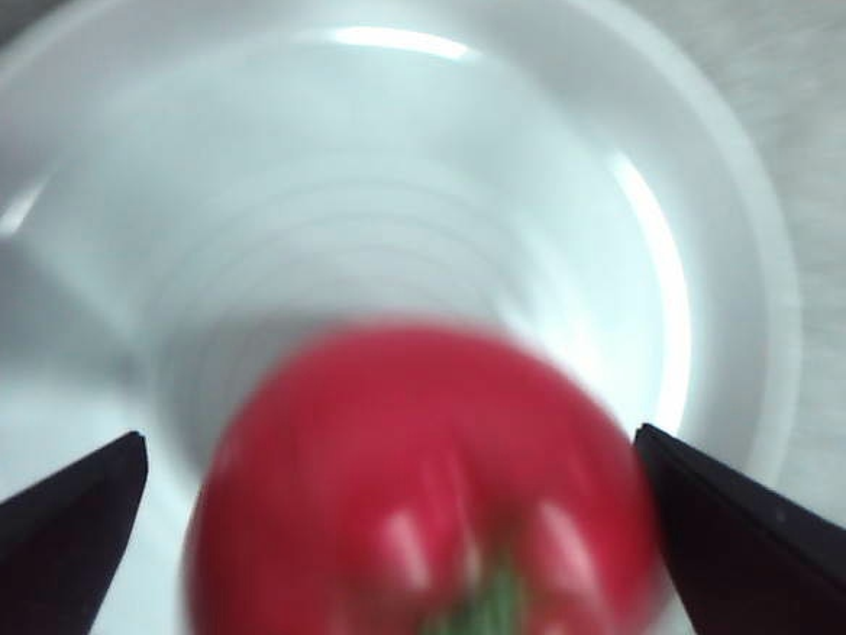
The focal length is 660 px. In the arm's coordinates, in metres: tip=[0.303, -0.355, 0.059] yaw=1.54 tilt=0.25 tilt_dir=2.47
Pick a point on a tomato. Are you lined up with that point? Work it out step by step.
Tomato: pixel (426, 490)
Going straight down, the gripper lands at: (398, 446)
Gap right in the picture ≈ 0.001 m
Gap up in the picture ≈ 0.001 m
Picture right, in the arm's axes = (cos(yaw), sin(yaw)) = (cos(1.54), sin(1.54)) = (0.031, 1.000)
Picture up, in the arm's axes = (-sin(yaw), cos(yaw)) = (-1.000, 0.031)
Move = gap right * picture right + gap up * picture up = 0.001 * (0.031, 1.000) + 0.001 * (-1.000, 0.031) = (-0.001, 0.001) m
Goal = tip + move = (0.303, -0.355) + (-0.001, 0.001) = (0.302, -0.354) m
Distance to move = sqrt((-0.001)^2 + 0.001^2) = 0.001 m
Lined up (within 0.02 m)? 0.001 < 0.02, so yes
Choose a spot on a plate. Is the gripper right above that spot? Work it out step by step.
Plate: pixel (355, 157)
Going straight down, the gripper lands at: (398, 446)
Gap right in the picture ≈ -0.006 m
Gap up in the picture ≈ 0.054 m
Picture right, in the arm's axes = (cos(yaw), sin(yaw)) = (cos(1.54), sin(1.54)) = (0.031, 1.000)
Picture up, in the arm's axes = (-sin(yaw), cos(yaw)) = (-1.000, 0.031)
Move = gap right * picture right + gap up * picture up = -0.006 * (0.031, 1.000) + 0.054 * (-1.000, 0.031) = (-0.054, -0.004) m
Goal = tip + move = (0.303, -0.355) + (-0.054, -0.004) = (0.249, -0.359) m
Distance to move = sqrt((-0.054)^2 + (-0.004)^2) = 0.054 m
Lined up (within 0.02 m)? 0.054 >= 0.02, so no
